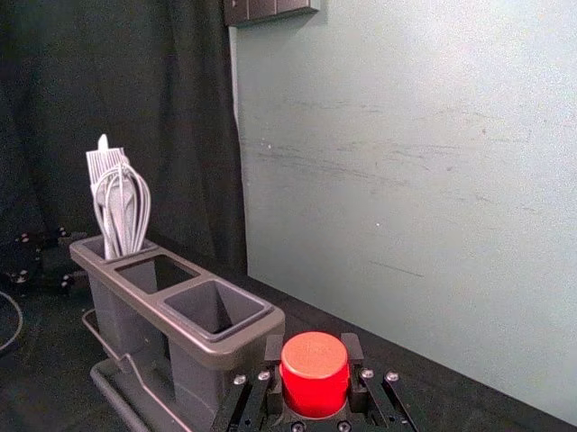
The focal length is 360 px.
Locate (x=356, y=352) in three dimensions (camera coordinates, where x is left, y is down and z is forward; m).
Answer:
(-0.028, 0.055, 0.143)

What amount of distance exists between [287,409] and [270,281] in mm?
926

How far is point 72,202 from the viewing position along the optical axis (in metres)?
0.83

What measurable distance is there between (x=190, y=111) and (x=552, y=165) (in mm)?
762

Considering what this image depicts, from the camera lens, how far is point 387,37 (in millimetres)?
651

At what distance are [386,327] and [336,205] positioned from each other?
0.30 metres

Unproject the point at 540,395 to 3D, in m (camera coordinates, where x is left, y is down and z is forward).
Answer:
(-0.446, 0.316, 0.621)

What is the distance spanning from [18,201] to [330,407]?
0.87 meters

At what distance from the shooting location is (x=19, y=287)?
0.39 meters

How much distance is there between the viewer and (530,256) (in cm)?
58.1

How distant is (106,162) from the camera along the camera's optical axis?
319 millimetres

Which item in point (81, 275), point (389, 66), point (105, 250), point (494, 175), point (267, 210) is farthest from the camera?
point (267, 210)

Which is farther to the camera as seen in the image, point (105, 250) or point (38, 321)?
point (38, 321)

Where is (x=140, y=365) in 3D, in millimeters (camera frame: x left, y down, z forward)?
(145, 147, 346)

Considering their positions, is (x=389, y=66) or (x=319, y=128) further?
(x=319, y=128)

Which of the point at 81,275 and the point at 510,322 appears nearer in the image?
the point at 81,275

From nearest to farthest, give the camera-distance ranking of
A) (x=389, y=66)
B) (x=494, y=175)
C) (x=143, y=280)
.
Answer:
(x=143, y=280), (x=494, y=175), (x=389, y=66)

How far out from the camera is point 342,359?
12.8 cm

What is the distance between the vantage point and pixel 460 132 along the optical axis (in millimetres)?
611

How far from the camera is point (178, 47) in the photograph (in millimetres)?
839

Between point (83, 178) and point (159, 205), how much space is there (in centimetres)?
18.6

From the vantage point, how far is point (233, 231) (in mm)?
1026

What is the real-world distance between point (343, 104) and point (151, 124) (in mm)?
462
